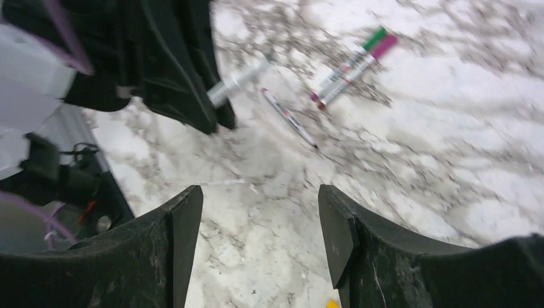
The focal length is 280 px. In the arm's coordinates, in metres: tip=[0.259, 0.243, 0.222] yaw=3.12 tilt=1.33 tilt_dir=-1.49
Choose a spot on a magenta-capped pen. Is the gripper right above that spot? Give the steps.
Magenta-capped pen: at (390, 41)
Going straight down, the gripper lands at: (332, 240)
Gap right in the picture ~ 0.107 m
Gap up in the picture ~ 0.252 m
Picture right, in the arm's axes = (cos(yaw), sin(yaw)) = (cos(3.12), sin(3.12)) = (-1.000, 0.022)
Picture up, in the arm's axes = (-sin(yaw), cos(yaw)) = (-0.022, -1.000)
Move = gap right * picture right + gap up * picture up = 0.107 * (-1.000, 0.022) + 0.252 * (-0.022, -1.000) = (-0.113, -0.250) m
Goal = tip + move = (0.259, 0.243) + (-0.113, -0.250) = (0.146, -0.007) m
Distance to move = sqrt((-0.113)**2 + (-0.250)**2) = 0.274 m
Lined up (within 0.02 m)? 0.274 >= 0.02, so no
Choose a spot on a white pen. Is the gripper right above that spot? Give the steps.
White pen: at (286, 113)
Going straight down, the gripper lands at: (332, 240)
Gap right in the picture ~ -0.048 m
Gap up in the picture ~ 0.176 m
Picture right, in the arm's axes = (cos(yaw), sin(yaw)) = (cos(3.12), sin(3.12)) = (-1.000, 0.022)
Picture up, in the arm's axes = (-sin(yaw), cos(yaw)) = (-0.022, -1.000)
Move = gap right * picture right + gap up * picture up = -0.048 * (-1.000, 0.022) + 0.176 * (-0.022, -1.000) = (0.044, -0.177) m
Goal = tip + move = (0.259, 0.243) + (0.044, -0.177) = (0.303, 0.066) m
Distance to move = sqrt(0.044**2 + (-0.177)**2) = 0.182 m
Lined up (within 0.02 m)? 0.182 >= 0.02, so no
